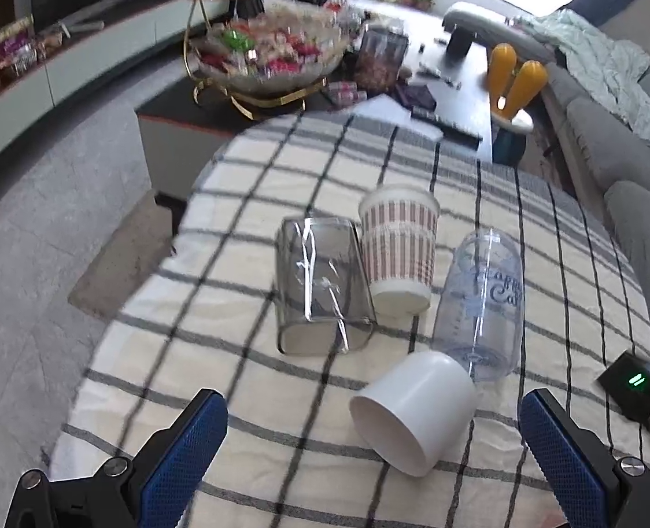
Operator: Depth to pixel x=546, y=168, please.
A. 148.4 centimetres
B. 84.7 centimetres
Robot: A. 148.4 centimetres
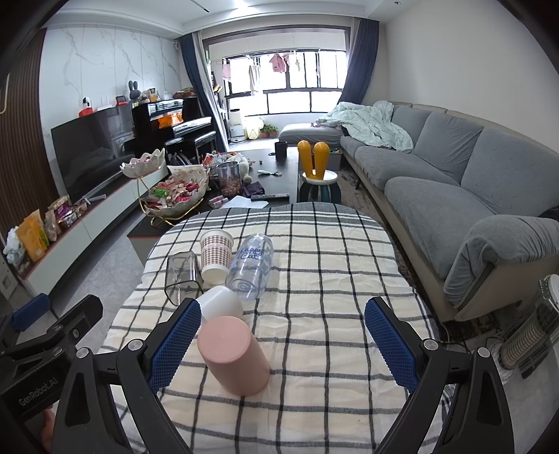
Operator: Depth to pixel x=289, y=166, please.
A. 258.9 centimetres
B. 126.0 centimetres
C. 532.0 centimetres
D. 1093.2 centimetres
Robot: B. 126.0 centimetres
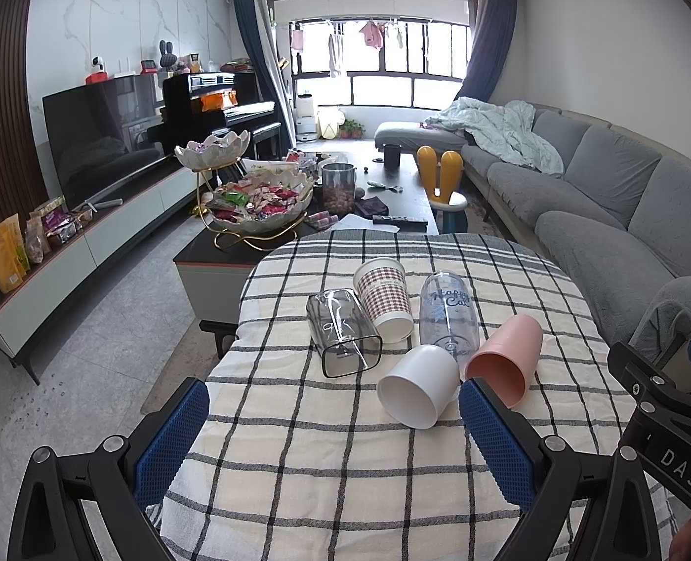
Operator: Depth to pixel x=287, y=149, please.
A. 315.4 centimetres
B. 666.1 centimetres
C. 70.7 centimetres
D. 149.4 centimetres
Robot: A. 315.4 centimetres
